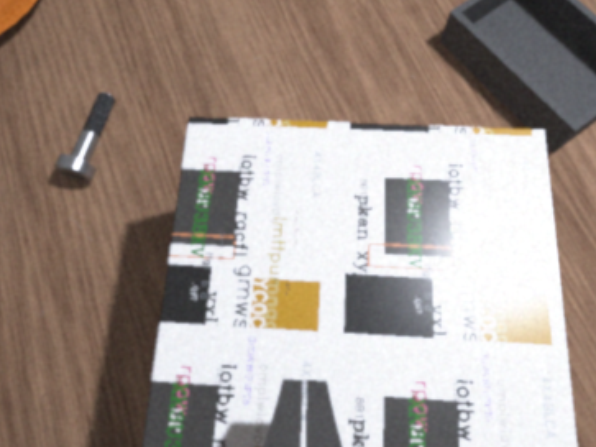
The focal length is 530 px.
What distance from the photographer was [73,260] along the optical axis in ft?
1.02

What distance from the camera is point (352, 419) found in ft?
0.62

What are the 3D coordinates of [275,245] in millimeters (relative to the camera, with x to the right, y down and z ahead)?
(-9, 9, 210)

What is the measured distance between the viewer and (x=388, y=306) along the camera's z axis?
0.20m

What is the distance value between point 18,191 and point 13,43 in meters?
0.11

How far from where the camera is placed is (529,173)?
0.22m

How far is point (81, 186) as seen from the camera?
1.067 ft

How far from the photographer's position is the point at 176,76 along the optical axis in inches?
13.77

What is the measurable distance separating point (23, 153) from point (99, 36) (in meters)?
0.10

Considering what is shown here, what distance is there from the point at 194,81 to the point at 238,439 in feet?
0.79

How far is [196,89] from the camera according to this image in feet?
1.14

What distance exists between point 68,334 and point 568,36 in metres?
0.36

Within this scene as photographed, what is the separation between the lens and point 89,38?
0.36 m

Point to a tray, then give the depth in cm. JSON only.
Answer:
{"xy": [545, 53], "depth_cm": 34.6}

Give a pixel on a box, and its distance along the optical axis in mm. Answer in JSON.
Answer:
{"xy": [373, 311], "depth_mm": 201}

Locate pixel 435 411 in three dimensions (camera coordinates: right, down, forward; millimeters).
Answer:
(49, 67, 189)
